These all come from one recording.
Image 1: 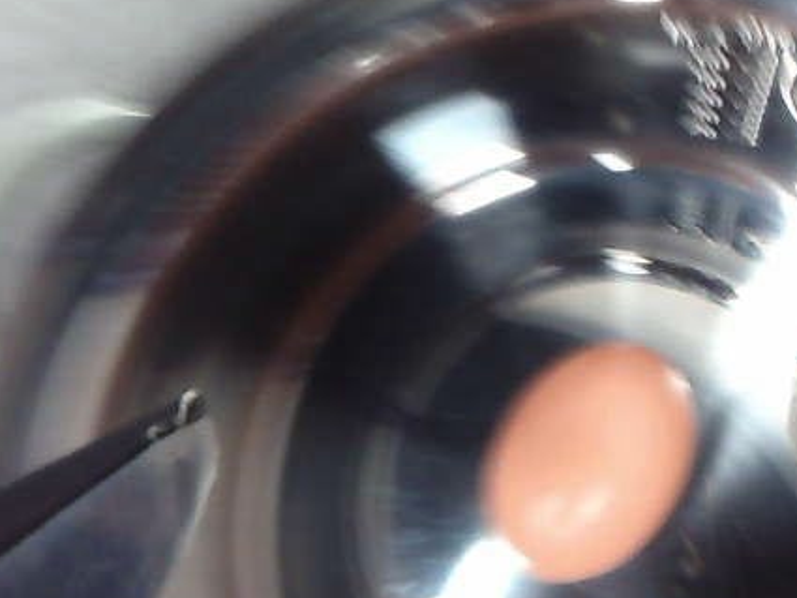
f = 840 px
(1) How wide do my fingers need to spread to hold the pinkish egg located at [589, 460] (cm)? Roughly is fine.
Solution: 5 cm.
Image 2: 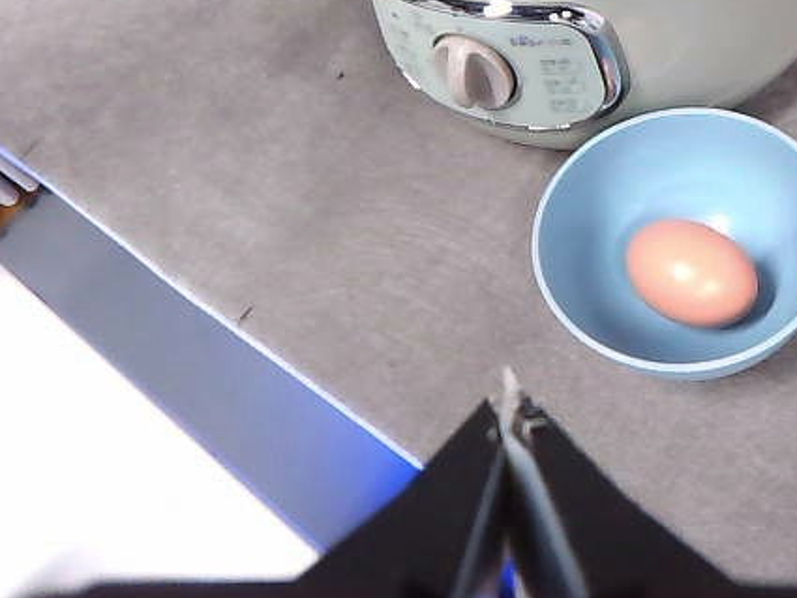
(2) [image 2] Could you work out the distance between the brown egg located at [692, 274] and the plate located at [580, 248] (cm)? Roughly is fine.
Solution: 5 cm.
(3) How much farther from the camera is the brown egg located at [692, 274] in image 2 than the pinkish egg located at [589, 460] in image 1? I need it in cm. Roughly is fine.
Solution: 16 cm.
